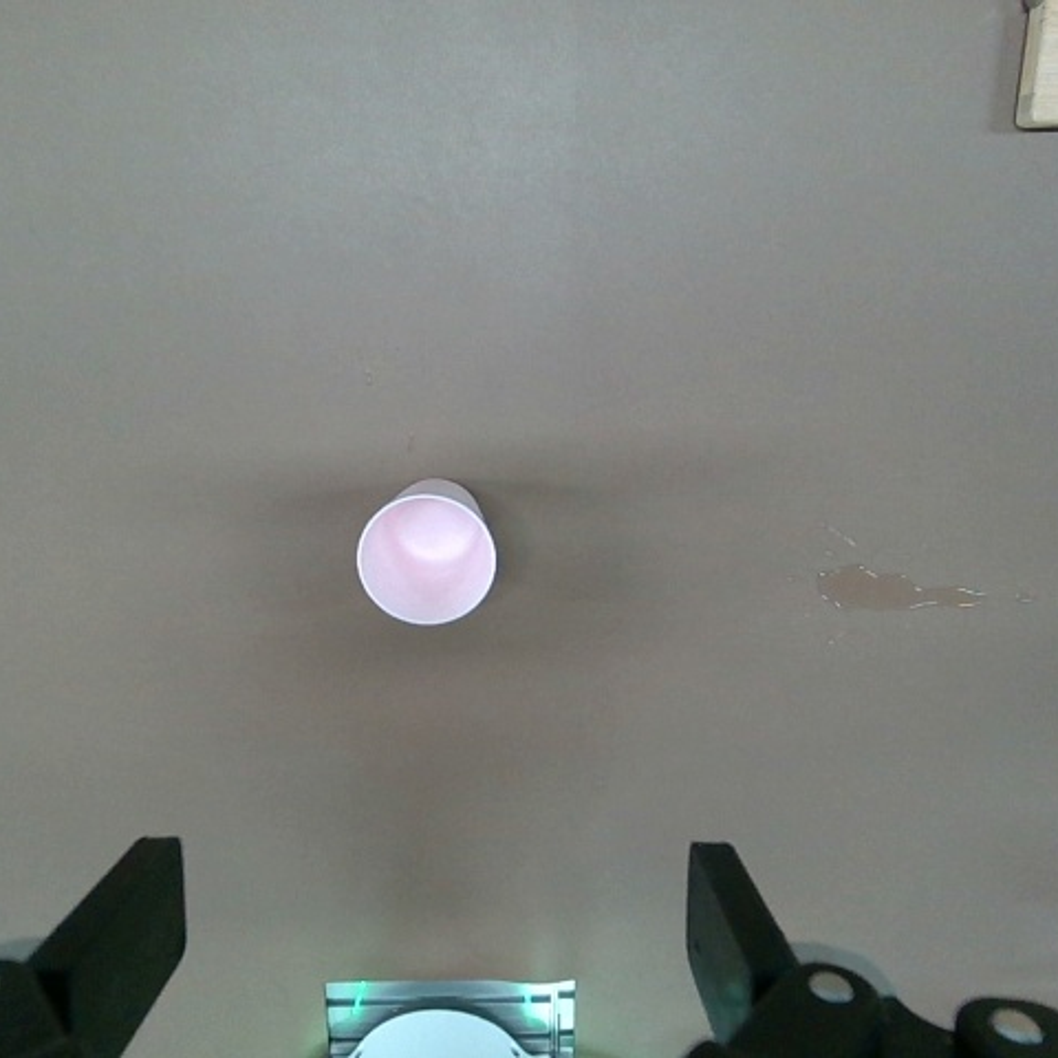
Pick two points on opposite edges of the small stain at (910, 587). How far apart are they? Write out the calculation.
Real size: about 9.8 cm
Edges: (818, 587), (964, 587)
Size in the image = 964 - 818 = 146 px
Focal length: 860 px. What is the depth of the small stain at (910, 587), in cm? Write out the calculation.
Depth = focal length * real size / size in the image = 860 * 9.8 / 146 = 57.7 cm
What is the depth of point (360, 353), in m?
0.518
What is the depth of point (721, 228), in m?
0.497
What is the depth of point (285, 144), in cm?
48.3
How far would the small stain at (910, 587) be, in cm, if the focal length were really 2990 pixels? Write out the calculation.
Depth = focal length * real size / size in the image = 2990 * 9.8 / 146 = 200.7 cm
